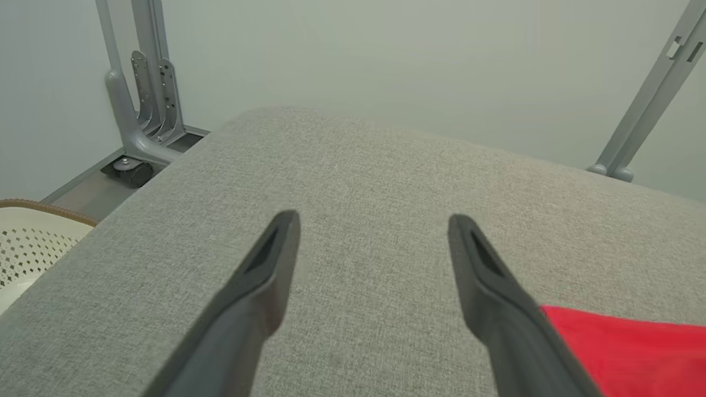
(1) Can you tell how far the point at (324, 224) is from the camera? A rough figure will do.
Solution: 30 cm
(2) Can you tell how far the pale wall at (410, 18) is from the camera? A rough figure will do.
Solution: 67 cm
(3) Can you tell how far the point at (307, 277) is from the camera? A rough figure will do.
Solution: 26 cm
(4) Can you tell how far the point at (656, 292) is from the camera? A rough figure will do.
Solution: 28 cm
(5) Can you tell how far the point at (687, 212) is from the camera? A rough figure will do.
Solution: 40 cm
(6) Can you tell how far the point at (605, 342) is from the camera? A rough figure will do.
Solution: 24 cm
